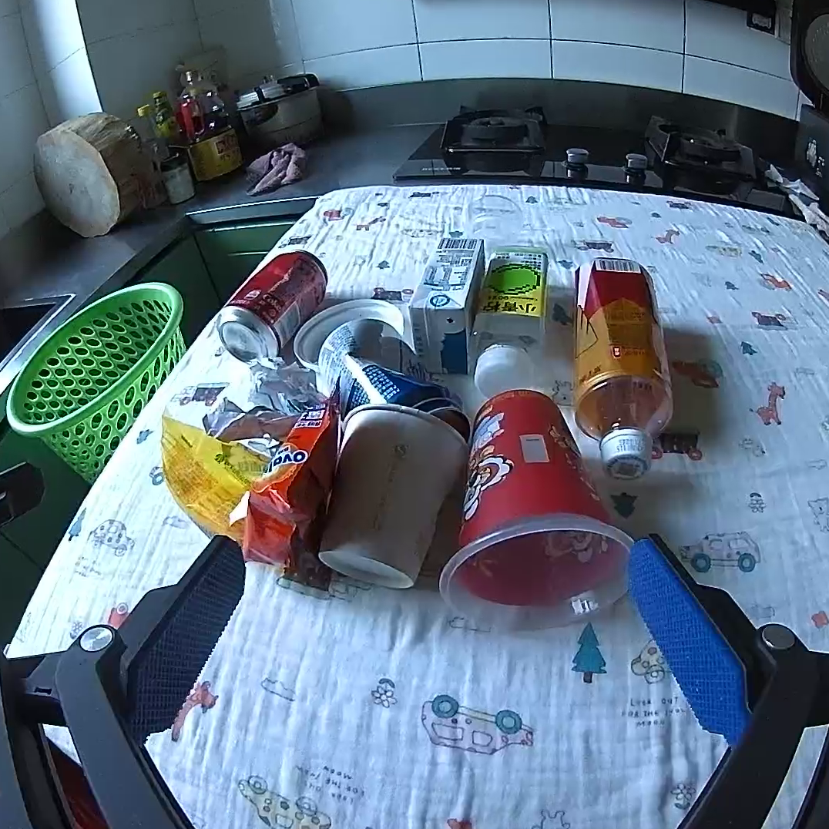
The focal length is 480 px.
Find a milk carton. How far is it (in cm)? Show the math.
Pixel: (443, 300)
Opposite edges: (411, 299), (473, 308)
Span in pixels = √((473 − 411)² + (308 − 299)²) = 63 px
True span ≈ 4.5 cm
Depth = focal length × true span / span in pixels = 480 × 4.5 / 63 = 34.3 cm
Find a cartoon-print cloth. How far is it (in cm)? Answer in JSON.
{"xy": [357, 732], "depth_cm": 19.5}
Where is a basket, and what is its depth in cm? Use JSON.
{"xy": [92, 377], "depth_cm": 56.8}
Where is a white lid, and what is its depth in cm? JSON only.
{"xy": [627, 447], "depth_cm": 24.5}
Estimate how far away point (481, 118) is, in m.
0.878
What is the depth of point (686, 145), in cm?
71.0
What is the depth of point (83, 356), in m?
0.546
